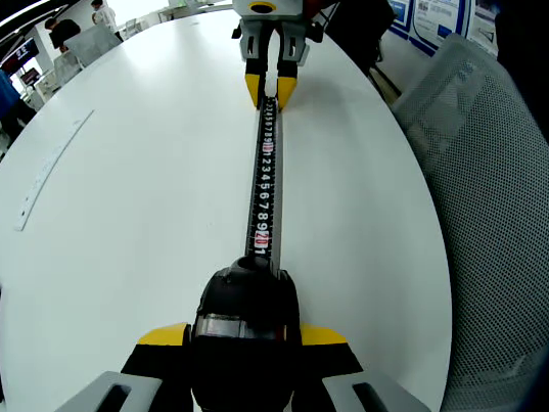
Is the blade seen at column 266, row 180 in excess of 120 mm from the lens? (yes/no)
Yes.
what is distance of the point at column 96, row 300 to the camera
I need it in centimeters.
13.8 cm.
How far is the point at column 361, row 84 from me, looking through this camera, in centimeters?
33.9 cm.
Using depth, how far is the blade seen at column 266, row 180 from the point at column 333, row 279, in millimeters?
109 mm.
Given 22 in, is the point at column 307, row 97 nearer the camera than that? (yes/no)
Yes.
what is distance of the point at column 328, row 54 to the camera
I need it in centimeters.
42.6 cm.
